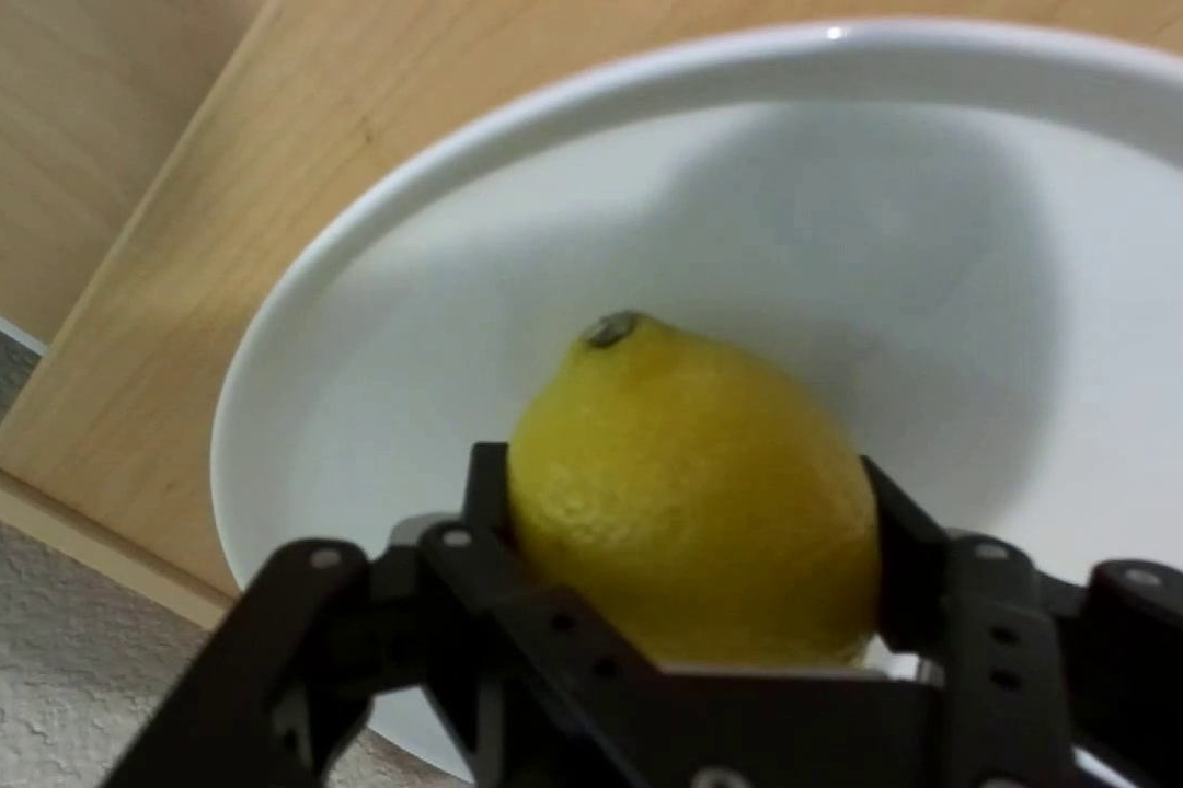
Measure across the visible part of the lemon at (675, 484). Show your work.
Real size ~ 7.0 cm
Edge pixels: (541, 389), (874, 627)
Size in the image = sqrt((874 - 541)**2 + (627 - 389)**2) = 409 px
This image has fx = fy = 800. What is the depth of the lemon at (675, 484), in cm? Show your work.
Distance = focal length * real size / size in the image = 800 * 7.0 / 409 = 13.7 cm
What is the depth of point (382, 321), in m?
0.17
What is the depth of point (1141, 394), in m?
0.15
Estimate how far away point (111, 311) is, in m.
0.19
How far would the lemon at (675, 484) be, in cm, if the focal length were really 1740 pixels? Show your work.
Distance = focal length * real size / size in the image = 1740 * 7.0 / 409 = 29.8 cm
